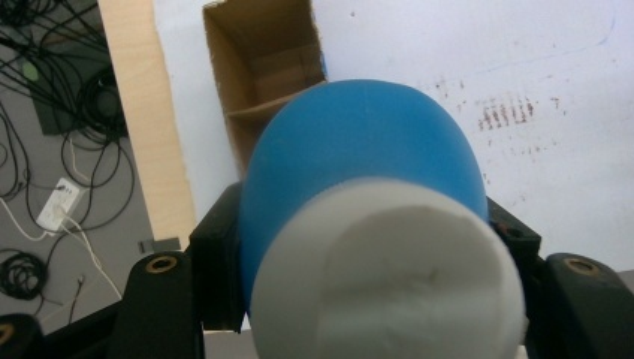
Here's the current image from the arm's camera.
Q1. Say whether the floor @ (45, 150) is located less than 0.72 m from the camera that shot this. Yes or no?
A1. No.

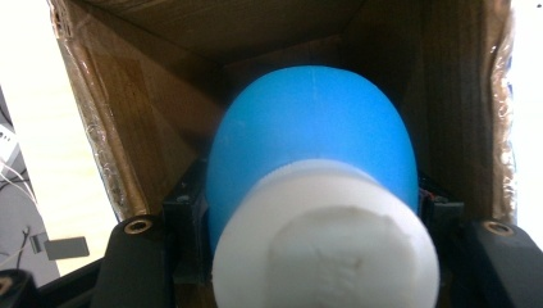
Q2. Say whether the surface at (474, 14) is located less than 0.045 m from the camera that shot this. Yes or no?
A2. No.

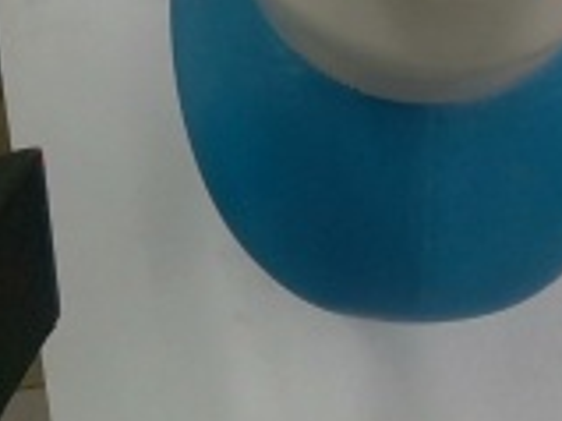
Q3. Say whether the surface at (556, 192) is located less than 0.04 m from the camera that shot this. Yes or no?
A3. No.

